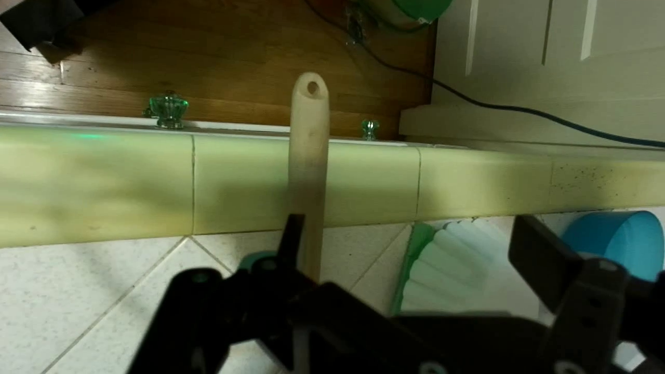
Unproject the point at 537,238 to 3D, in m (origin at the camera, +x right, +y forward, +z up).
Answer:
(0.074, 0.140, -0.019)

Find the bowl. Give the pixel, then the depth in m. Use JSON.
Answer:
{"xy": [637, 239], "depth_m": 0.358}

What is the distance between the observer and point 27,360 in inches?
6.96

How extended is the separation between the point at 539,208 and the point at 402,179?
160 mm

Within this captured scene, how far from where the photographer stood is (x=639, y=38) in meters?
0.801

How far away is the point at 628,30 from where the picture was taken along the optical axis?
81.6cm

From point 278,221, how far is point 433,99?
3.970 ft

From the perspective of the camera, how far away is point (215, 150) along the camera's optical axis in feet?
0.655

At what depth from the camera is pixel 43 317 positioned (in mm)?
177

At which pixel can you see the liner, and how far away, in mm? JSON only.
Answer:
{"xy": [462, 270], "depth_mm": 265}

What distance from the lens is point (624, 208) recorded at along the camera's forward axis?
412 millimetres

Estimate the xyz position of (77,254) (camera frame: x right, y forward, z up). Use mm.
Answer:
(-122, 180, -31)

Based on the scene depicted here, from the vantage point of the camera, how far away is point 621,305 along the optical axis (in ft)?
0.298

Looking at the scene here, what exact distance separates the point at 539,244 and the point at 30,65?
3.444ft

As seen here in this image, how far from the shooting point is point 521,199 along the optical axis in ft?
1.071

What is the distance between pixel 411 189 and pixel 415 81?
112.9 centimetres

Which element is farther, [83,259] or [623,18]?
[623,18]

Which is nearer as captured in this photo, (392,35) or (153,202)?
(153,202)
